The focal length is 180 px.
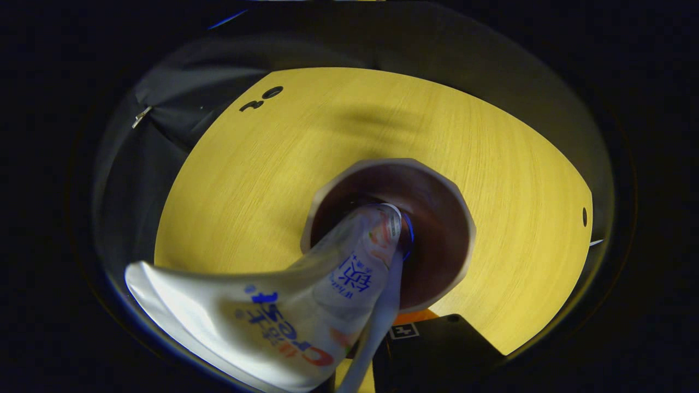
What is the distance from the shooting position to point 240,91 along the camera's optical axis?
35.2cm

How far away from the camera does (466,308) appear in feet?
0.46

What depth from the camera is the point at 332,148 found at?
22.4 centimetres

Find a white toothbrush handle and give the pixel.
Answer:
(377, 327)

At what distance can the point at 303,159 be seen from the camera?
22.5cm

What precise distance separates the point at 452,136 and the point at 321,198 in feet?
0.75

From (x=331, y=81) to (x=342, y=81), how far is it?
24 mm

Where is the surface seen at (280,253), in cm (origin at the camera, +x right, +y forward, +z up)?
(-8.4, 19.2, -7.2)

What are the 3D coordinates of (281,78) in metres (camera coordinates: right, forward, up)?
(-0.173, 0.313, 0.350)

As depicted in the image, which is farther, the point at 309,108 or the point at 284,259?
the point at 309,108

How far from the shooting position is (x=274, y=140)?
24.5cm

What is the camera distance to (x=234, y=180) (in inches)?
9.20

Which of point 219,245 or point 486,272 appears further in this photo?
point 219,245

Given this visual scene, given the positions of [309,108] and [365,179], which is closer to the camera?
[365,179]

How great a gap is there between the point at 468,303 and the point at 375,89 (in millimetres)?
399

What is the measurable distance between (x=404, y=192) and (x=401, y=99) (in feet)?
0.78

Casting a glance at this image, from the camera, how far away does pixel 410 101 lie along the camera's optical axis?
0.766ft

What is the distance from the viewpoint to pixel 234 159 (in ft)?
0.81

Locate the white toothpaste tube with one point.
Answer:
[283,311]
